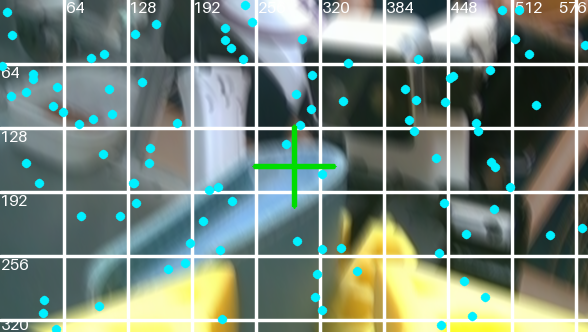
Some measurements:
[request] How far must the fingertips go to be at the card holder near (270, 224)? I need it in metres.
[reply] about 0.014 meters
